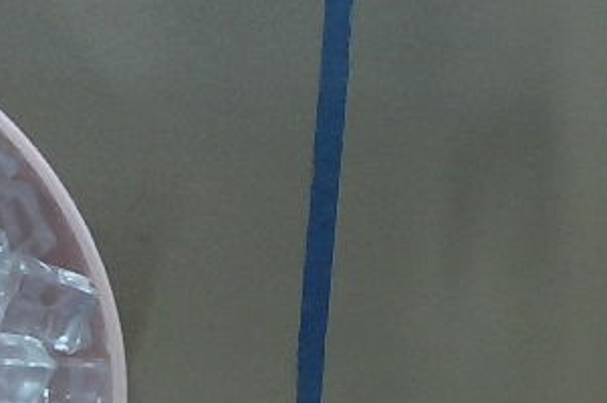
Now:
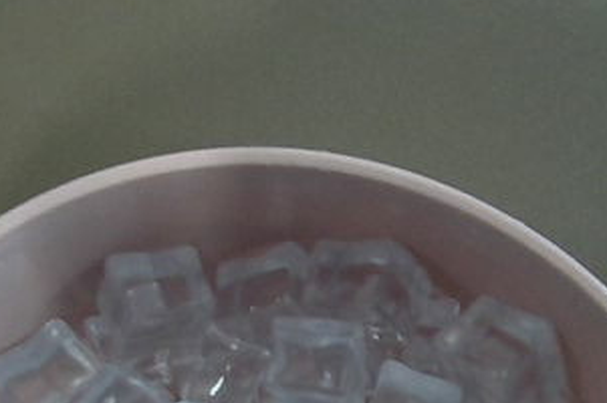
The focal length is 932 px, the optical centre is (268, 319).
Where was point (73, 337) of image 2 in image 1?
out of view
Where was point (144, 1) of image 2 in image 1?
out of view
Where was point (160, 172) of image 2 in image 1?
out of view
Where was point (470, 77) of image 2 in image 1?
out of view
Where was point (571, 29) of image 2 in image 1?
out of view
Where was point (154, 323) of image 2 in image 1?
out of view
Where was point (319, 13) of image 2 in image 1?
out of view
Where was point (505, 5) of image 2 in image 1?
out of view
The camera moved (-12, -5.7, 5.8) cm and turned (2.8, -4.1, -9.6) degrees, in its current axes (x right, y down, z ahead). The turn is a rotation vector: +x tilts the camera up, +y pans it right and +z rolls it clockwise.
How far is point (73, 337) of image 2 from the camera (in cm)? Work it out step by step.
In image 1: out of view, so can't triangulate
Depth by eye ≈ 24.2 cm
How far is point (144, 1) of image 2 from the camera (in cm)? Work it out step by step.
In image 1: out of view, so can't triangulate
Depth by eye ≈ 28.2 cm
